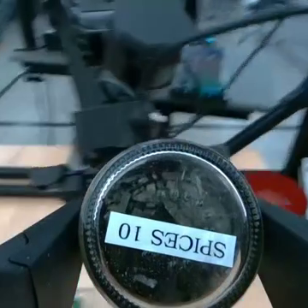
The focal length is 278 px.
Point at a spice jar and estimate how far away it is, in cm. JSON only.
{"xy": [168, 226], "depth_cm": 8.3}
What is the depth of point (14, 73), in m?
3.367
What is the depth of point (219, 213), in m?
0.085
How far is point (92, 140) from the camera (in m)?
0.206
